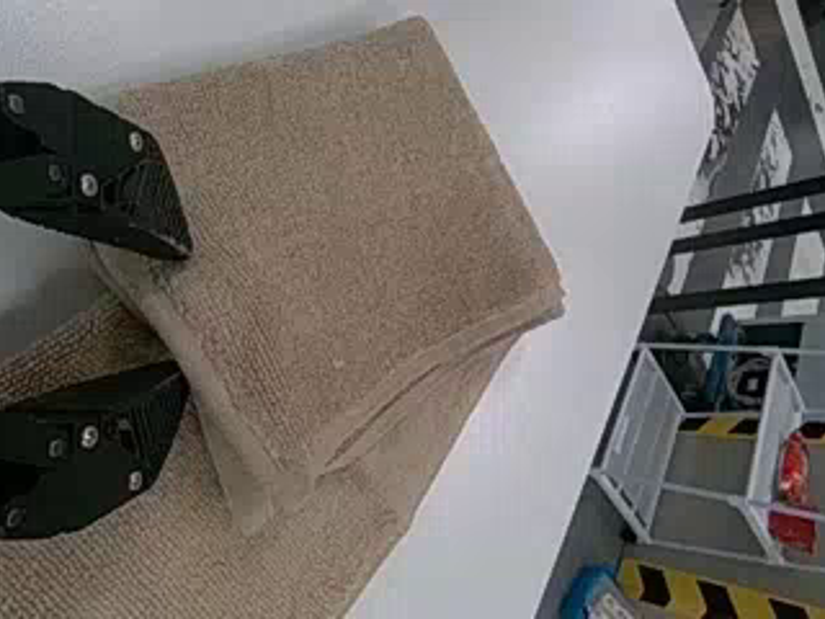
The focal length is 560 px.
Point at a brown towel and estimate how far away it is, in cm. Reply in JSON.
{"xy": [369, 266], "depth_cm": 24.9}
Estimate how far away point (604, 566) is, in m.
1.743
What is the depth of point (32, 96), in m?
0.124
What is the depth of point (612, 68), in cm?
46.4
